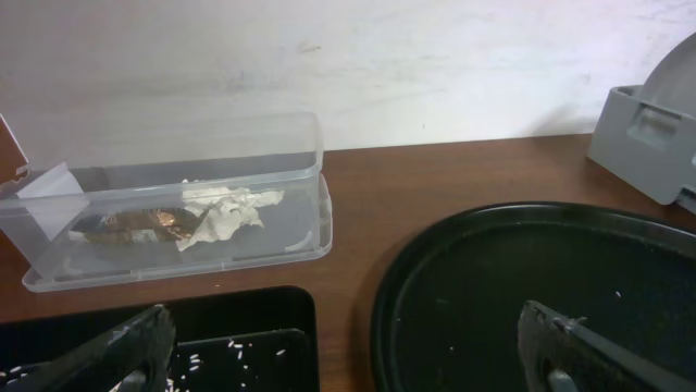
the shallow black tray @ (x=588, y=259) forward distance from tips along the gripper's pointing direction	21.6 centimetres
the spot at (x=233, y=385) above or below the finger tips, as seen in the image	below
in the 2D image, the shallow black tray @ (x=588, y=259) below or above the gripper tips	above
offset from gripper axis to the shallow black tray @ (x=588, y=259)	right 23.9 centimetres / down 13.7 centimetres
